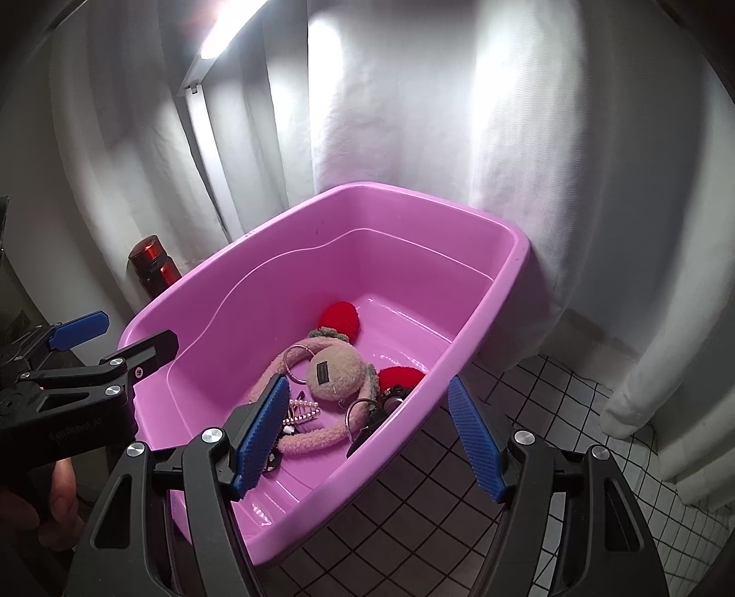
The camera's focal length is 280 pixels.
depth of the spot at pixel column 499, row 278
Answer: 197 mm.
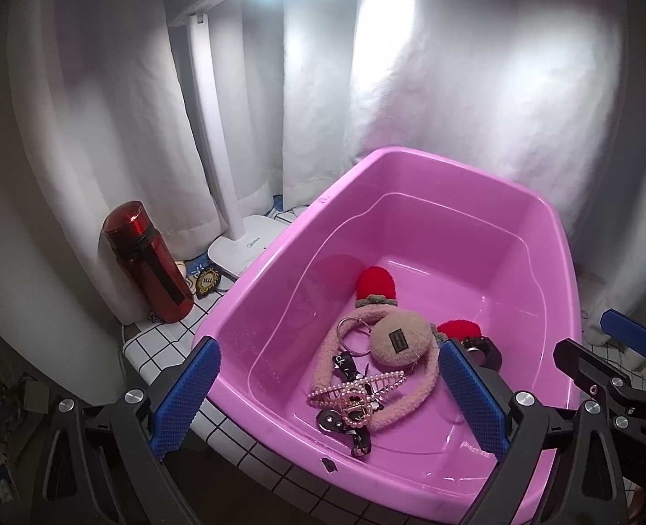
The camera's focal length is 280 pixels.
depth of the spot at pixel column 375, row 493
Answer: 97 mm.
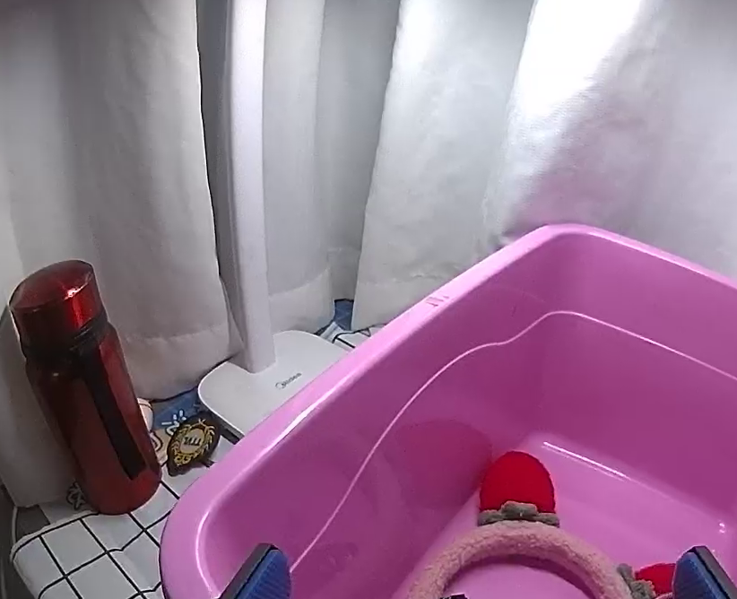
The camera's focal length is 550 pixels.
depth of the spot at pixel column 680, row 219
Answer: 384 mm.
